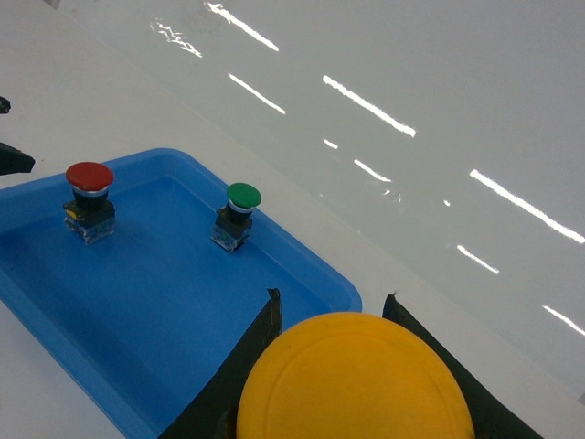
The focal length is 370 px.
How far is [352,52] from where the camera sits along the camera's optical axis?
1.777ft

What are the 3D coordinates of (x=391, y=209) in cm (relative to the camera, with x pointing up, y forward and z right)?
(2.5, 55.3, 14.2)

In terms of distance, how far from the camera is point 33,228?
0.350 m

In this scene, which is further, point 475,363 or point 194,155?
point 194,155

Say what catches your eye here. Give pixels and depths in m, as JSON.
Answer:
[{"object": "yellow button", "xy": [355, 379], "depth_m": 0.062}]

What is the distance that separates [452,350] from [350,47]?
449 millimetres

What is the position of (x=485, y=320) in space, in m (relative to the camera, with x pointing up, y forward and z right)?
(-0.137, 0.524, 0.272)

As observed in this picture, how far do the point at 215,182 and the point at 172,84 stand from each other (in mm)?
312

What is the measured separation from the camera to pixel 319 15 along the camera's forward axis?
0.550 m

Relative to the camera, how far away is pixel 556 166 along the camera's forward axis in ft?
1.561

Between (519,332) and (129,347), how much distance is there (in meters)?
0.504

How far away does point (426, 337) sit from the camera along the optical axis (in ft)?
0.260

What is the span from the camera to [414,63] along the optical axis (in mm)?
512

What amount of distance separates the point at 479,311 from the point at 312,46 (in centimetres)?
47.2

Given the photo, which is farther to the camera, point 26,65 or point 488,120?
point 26,65

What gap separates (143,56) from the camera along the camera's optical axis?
0.680 m

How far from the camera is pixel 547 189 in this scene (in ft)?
1.584

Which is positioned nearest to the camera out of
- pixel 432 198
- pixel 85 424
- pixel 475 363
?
pixel 85 424
